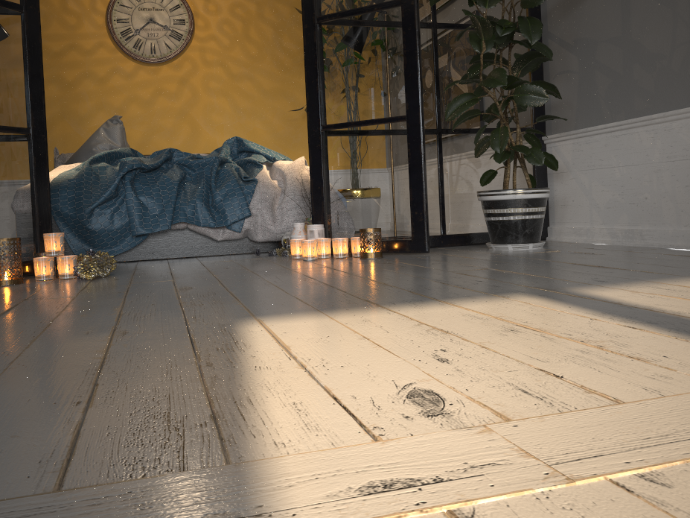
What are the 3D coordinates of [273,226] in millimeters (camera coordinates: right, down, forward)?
(-401, -180, 3695)

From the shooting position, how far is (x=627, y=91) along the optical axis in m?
3.09

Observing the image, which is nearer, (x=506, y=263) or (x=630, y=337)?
(x=630, y=337)

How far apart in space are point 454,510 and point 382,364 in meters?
0.50

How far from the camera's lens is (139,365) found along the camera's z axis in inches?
44.5

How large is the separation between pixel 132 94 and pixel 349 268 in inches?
149

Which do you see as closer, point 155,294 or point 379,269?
point 155,294

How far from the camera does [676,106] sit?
2.82m

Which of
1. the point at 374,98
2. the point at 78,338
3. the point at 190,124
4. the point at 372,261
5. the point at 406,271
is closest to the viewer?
the point at 78,338

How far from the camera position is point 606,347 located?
3.57 ft

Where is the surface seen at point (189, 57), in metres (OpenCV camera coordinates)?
(-1.38, -1.78, 5.74)

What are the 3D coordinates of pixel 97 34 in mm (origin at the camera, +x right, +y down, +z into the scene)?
(-2112, -1908, 5516)

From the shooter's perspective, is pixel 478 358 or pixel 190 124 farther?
pixel 190 124

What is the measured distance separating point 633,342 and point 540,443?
20.8 inches

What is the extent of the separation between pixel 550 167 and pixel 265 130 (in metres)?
3.23

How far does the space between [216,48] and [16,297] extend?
4.12 metres

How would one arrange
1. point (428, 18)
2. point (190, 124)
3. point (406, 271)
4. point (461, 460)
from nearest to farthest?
point (461, 460)
point (406, 271)
point (428, 18)
point (190, 124)

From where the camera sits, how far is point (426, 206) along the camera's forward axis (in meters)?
3.11

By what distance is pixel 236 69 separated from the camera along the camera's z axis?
586cm

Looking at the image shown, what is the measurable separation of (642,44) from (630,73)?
144 millimetres

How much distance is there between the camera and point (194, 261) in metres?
3.42

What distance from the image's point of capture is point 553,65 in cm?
364

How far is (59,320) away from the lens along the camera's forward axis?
5.44 feet
